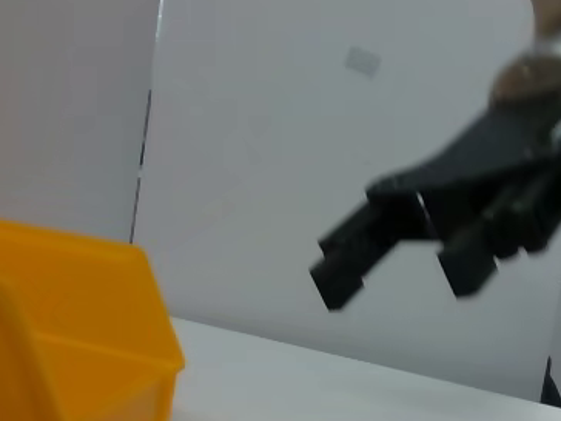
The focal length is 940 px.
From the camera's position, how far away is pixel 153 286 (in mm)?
531

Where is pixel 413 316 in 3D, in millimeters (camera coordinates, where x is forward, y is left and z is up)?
(861, -122, -98)

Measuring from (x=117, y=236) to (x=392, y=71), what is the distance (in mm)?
299

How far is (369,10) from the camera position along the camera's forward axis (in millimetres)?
844

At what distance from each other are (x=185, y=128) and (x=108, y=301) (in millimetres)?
387

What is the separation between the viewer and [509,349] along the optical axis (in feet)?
2.768

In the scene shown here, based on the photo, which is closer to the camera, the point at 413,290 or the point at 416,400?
the point at 416,400

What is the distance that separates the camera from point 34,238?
0.540 metres

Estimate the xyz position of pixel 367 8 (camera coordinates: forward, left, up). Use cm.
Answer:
(84.4, -7.7, 17.9)

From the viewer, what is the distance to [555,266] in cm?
82.9

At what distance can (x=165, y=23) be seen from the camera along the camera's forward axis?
35.05 inches

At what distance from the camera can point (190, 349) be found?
31.18 inches

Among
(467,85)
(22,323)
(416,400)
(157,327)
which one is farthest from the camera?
(467,85)

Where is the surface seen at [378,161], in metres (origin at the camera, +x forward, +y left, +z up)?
(0.855, -0.089, 0.045)

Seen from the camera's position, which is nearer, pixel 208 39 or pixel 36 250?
pixel 36 250

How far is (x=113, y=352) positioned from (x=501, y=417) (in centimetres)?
34.1

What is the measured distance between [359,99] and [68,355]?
1.365ft

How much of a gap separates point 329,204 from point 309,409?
9.65 inches

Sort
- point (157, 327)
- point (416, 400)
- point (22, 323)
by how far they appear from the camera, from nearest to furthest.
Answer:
point (22, 323) → point (157, 327) → point (416, 400)

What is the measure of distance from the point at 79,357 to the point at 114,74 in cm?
36.5

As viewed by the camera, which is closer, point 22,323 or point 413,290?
point 22,323

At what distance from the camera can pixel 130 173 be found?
89.5 centimetres

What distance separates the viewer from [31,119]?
728mm
